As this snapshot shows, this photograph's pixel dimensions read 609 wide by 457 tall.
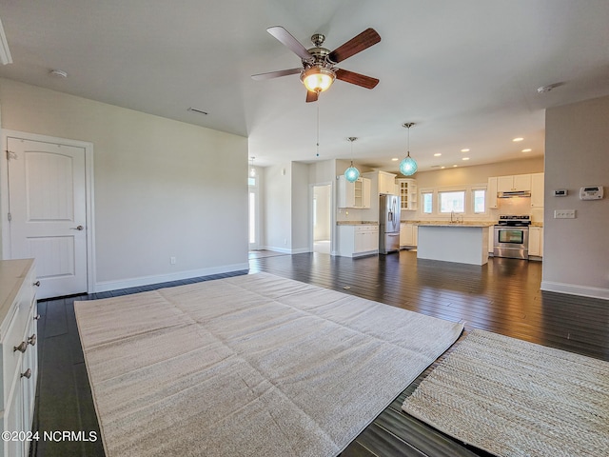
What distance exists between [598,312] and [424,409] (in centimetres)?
315

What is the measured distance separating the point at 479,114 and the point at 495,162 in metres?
4.66

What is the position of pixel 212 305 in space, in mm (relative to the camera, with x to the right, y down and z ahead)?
(-1137, 949, 3375)

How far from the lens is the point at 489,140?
5820 mm

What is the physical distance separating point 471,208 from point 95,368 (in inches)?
380

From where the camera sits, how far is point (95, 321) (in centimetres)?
285

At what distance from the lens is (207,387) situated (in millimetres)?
1774

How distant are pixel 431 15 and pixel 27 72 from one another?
4372 mm

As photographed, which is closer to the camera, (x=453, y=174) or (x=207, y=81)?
(x=207, y=81)

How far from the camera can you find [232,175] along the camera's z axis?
18.3 feet

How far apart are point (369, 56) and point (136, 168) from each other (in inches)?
150

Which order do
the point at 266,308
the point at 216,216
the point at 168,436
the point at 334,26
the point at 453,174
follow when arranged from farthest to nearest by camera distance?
the point at 453,174
the point at 216,216
the point at 266,308
the point at 334,26
the point at 168,436

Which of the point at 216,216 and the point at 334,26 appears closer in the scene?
the point at 334,26

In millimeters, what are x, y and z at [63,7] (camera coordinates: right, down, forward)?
(-1926, -1767, 2176)

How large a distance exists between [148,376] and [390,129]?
5205mm

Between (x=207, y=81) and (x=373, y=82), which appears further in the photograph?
(x=207, y=81)

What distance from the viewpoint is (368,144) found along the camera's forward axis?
6.31 m

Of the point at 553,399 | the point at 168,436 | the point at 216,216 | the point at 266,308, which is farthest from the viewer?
the point at 216,216

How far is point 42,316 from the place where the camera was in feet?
10.2

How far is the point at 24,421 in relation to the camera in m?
1.18

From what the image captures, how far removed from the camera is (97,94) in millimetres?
3758

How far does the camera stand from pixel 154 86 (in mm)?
3498

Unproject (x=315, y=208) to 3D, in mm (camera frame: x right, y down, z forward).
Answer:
(497, -929, 12375)
